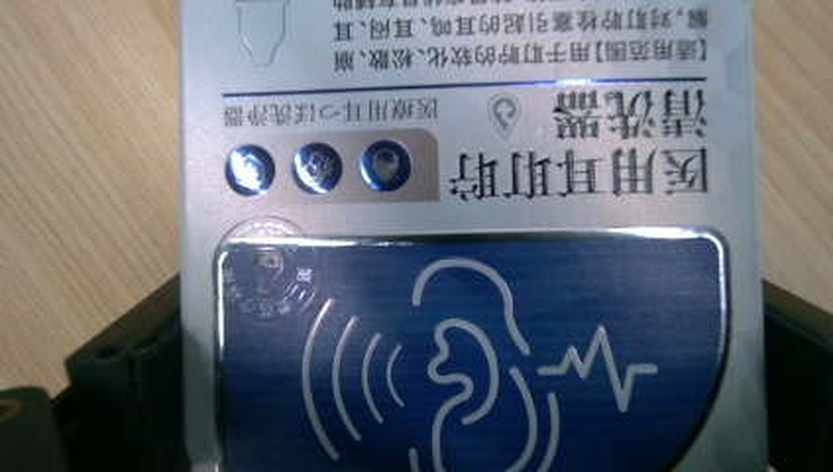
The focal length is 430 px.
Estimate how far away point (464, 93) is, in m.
0.060
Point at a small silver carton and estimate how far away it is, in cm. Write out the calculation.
Position in the image: (462, 148)
Edges: (181, 236), (755, 236)
Span in pixels = 755 - 181 = 574 px
Physical span ≈ 8.2 cm
Distance = focal length · physical span / span in pixels = 430 · 8.2 / 574 = 6.1 cm
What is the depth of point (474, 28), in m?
0.060
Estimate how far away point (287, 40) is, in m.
0.061
